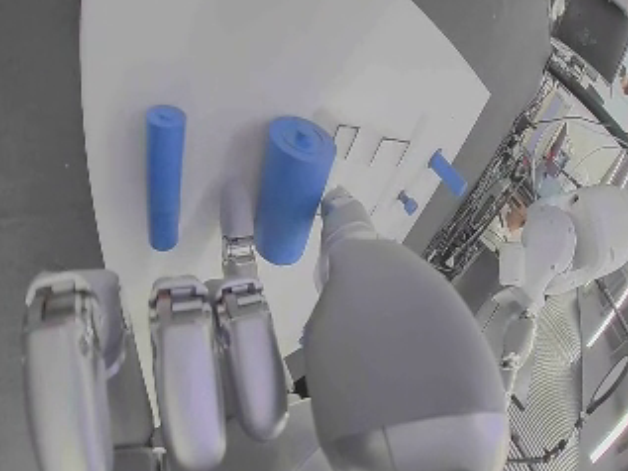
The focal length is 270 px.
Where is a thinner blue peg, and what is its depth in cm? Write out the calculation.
Pixel: (163, 175)
Edges: (166, 105), (166, 250)
Size in the image = 250 - 105 = 145 px
True size ≈ 5.1 cm
Depth = focal length × true size / size in the image = 270 × 5.1 / 145 = 9.5 cm
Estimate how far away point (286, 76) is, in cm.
11.2
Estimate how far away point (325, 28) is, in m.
0.11
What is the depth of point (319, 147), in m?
0.12
